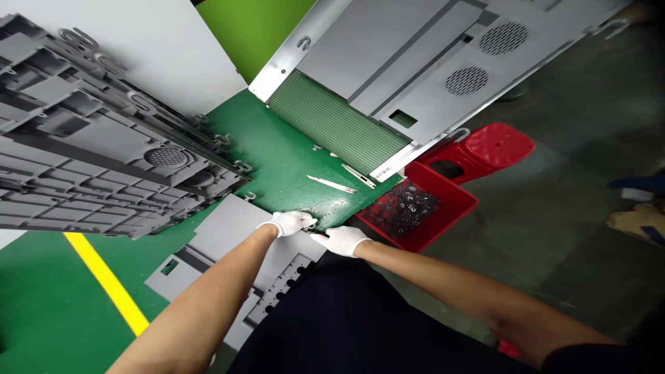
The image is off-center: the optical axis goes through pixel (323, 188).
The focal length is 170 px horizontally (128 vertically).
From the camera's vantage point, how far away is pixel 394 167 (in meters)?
0.396

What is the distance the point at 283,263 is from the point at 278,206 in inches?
8.22

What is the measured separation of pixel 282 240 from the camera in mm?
452

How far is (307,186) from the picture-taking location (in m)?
0.530

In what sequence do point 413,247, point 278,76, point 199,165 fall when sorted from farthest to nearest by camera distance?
point 413,247, point 278,76, point 199,165

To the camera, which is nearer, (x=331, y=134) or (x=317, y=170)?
(x=331, y=134)

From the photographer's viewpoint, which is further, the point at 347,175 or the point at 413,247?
the point at 413,247

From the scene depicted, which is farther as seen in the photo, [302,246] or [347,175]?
[347,175]

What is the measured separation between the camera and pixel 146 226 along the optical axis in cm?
48.5

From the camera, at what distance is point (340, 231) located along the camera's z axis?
0.413 metres

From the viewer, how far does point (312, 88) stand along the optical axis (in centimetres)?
42.2

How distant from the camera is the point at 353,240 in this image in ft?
1.258

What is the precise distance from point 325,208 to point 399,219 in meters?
0.941

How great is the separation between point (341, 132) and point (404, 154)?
0.569 ft

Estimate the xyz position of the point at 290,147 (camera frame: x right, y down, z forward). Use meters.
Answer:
(-0.112, -0.186, 0.569)

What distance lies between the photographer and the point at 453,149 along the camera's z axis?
0.885 metres

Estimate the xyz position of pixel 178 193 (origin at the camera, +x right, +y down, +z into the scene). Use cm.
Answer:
(-35.9, 1.7, 41.2)

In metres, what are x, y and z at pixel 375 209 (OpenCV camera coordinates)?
(0.398, 0.217, 1.255)

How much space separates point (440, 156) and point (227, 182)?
3.707 feet

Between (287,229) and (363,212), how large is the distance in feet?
3.179

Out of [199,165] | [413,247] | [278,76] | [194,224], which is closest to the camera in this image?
[199,165]

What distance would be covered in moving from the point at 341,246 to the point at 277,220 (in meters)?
0.171

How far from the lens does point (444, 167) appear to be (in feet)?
4.026
